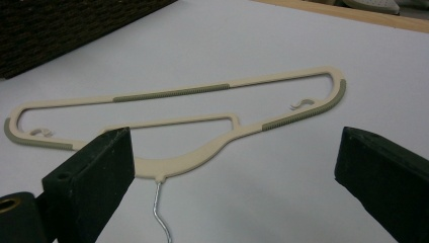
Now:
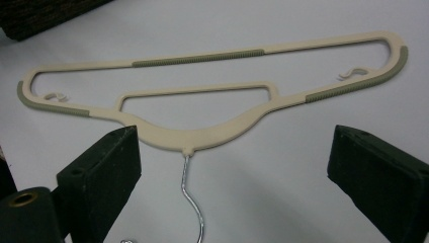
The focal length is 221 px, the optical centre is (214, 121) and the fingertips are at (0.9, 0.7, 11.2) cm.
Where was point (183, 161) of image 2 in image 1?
[155, 187]
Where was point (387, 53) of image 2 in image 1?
[330, 85]
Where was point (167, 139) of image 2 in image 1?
[142, 168]
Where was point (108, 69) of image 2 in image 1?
[91, 104]
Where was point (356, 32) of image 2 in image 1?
[307, 67]
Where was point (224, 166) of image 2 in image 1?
[191, 190]
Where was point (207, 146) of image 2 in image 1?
[178, 172]
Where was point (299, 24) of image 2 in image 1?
[260, 60]
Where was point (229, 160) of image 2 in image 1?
[196, 184]
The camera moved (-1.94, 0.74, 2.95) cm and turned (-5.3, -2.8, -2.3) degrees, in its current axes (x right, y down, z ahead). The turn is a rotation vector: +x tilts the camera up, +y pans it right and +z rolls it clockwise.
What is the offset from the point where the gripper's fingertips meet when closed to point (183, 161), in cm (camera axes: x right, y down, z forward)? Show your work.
In image 1: (155, 187)
Lens distortion: small
Corrected for the turn = (155, 187) rotated by (5.3, 2.8, 2.3) degrees = (166, 163)
Shift in x = 166 - 183 = -17 px
Pixels from centre = 166 - 214 = -48 px
Depth = (focal length * move right - pixels from centre * move ahead) / shift = (221 * (-1.94) - (-48) * 2.95) / (-17) = (-428.74 - (-141.6)) / (-17) = -287.14 / (-17) = 16.9 cm
Right of the camera = (x - centre x) * depth / focal length = (183 - 214) * 16.9 / 221 = -2.4 cm
Down from the camera = (y - centre y) * depth / focal length = (161 - 121) * 16.9 / 221 = 3.1 cm
From the fingertips = (right, down, depth) - fingertips = (-2.4, 3.1, 16.9) - (0.9, 0.7, 11.2) = (-3.3, 2.4, 5.7) cm
Between the fingers? no
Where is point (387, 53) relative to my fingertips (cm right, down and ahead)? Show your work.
In image 1: (330, 85)
Lens distortion: small
Corrected for the turn = (330, 85) rotated by (5.3, 2.8, 2.3) degrees = (348, 67)
Shift in x = 348 - 387 = -39 px
Pixels from centre = 348 - 214 = 134 px
Depth = (focal length * move right - pixels from centre * move ahead) / shift = (221 * (-1.94) - 134 * 2.95) / (-39) = (-428.74 - 395.3) / (-39) = -824.04 / (-39) = 21.1 cm
Right of the camera ≈ 16.7 cm
Down from the camera ≈ -6.6 cm
From the fingertips = (right, down, depth) - fingertips = (16.7, -6.6, 21.1) - (0.9, 0.7, 11.2) = (15.8, -7.3, 9.9) cm
Between the fingers? no
